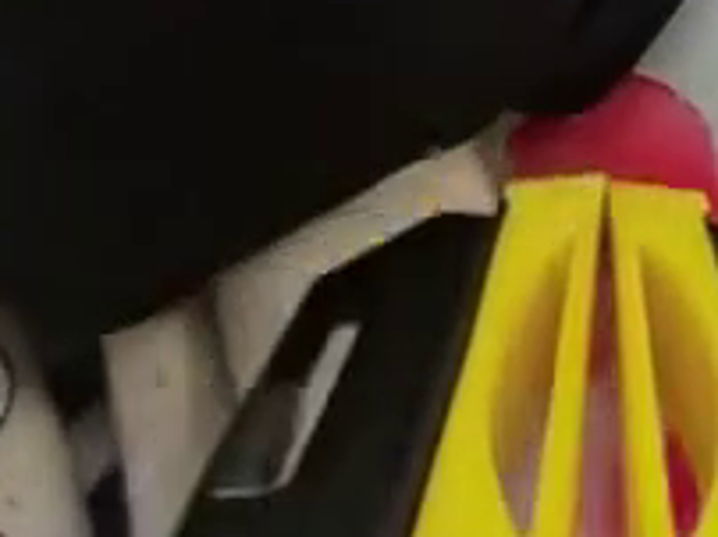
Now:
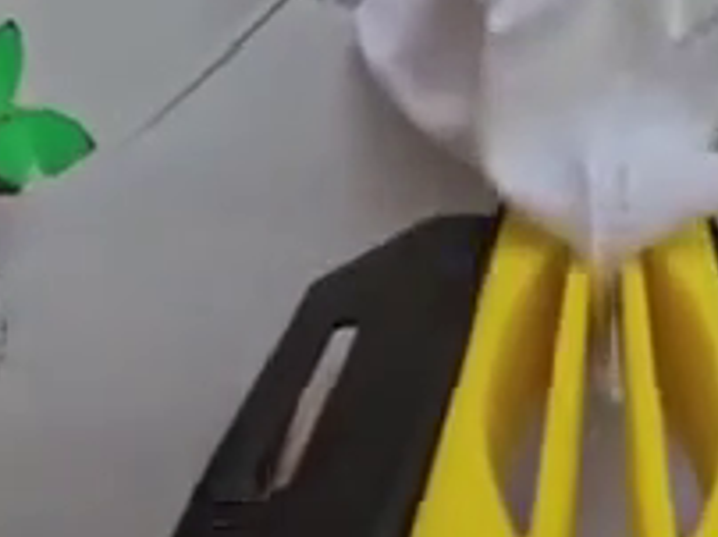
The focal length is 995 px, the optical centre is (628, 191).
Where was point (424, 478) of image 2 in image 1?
on the gripper
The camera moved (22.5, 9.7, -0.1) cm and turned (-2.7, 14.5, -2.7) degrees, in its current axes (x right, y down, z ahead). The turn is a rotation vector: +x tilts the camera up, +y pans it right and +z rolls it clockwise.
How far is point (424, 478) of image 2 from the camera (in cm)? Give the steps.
Same point in image 1: it moves with the camera, so can't triangulate
Estimated depth ≈ 8.1 cm
